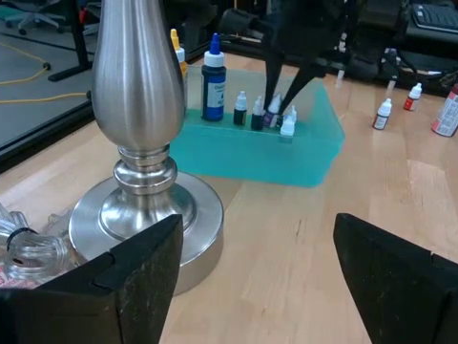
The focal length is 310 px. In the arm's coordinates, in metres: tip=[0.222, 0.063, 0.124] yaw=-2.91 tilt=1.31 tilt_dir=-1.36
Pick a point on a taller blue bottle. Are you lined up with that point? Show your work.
Taller blue bottle: at (215, 85)
Going straight down, the gripper lands: below the picture
Offset right in the picture ~ -0.032 m
Offset up in the picture ~ 0.345 m
Picture right, in the arm's axes = (cos(yaw), sin(yaw)) = (cos(-2.91), sin(-2.91)) = (-0.973, -0.230)
Picture up, in the arm's axes = (-sin(yaw), cos(yaw)) = (0.230, -0.973)
Move = offset right * picture right + offset up * picture up = -0.032 * (-0.973, -0.230) + 0.345 * (0.230, -0.973) = (0.110, -0.328) m
Target = tip + move = (0.222, 0.063) + (0.110, -0.328) = (0.332, -0.265) m
Distance to move = sqrt(0.110**2 + (-0.328)**2) = 0.346 m
Lined up (within 0.02 m)? 0.346 >= 0.02, so no
